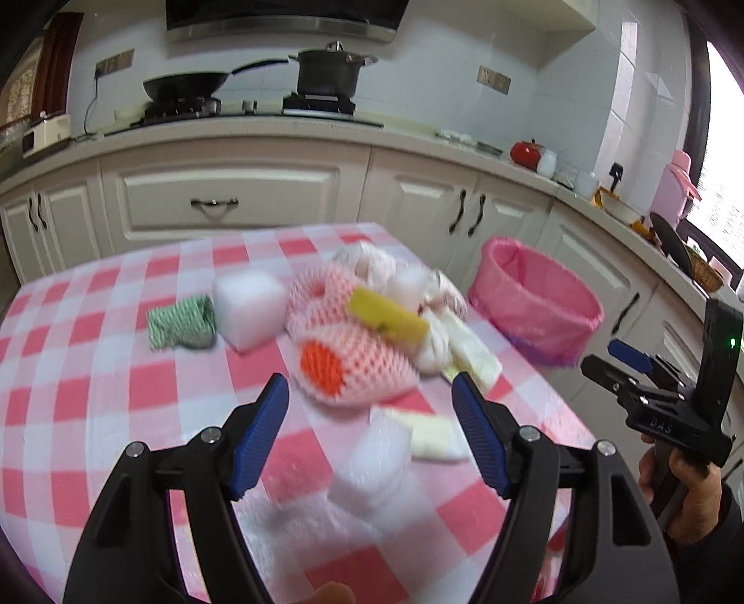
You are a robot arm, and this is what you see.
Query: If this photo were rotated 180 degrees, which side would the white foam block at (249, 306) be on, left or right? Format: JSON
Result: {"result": "right"}
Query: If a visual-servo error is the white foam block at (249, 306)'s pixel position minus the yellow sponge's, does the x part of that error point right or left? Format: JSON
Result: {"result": "left"}
